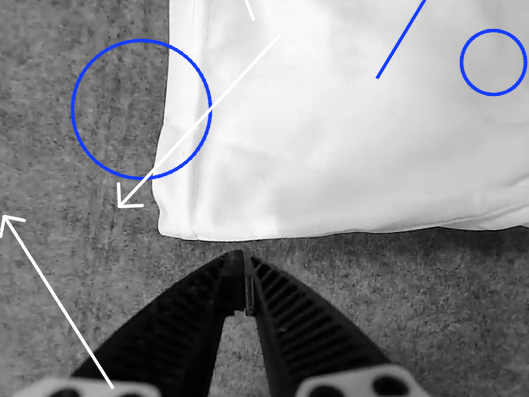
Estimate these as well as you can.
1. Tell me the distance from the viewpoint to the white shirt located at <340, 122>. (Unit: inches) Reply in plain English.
Its depth is about 7.2 inches.
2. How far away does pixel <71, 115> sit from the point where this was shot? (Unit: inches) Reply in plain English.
7.5 inches from the camera.
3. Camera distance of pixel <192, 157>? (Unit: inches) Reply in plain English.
Somewhere near 7.3 inches.
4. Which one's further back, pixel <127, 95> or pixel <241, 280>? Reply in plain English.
The farther one is pixel <127, 95>.
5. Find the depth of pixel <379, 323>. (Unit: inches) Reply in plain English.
About 8.0 inches.
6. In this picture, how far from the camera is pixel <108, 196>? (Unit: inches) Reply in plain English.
It's about 7.6 inches away.
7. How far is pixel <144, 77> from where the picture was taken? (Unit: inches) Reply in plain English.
Approximately 7.5 inches.
